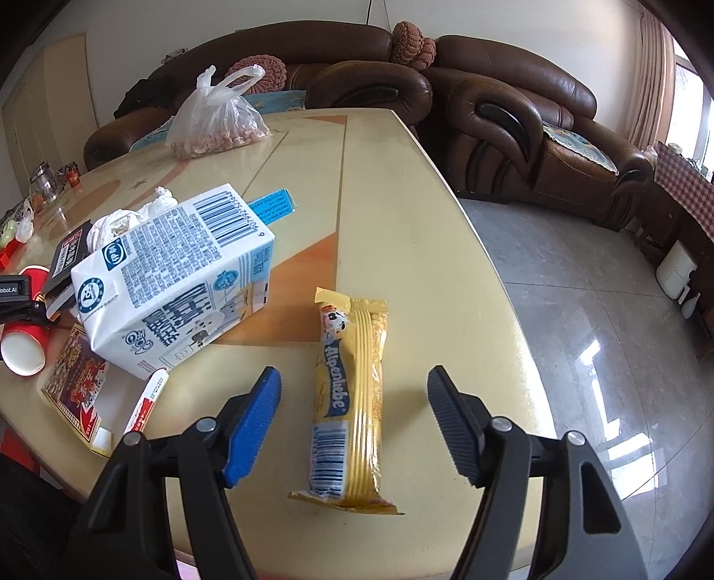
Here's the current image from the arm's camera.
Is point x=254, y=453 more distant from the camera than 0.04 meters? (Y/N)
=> Y.
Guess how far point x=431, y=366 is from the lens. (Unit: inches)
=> The depth is 5.2 inches.
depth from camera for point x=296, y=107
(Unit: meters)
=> Estimated at 0.869 meters.
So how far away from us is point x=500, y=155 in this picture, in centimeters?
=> Close to 97.6 centimeters.
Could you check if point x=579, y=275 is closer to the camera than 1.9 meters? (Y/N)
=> Y.
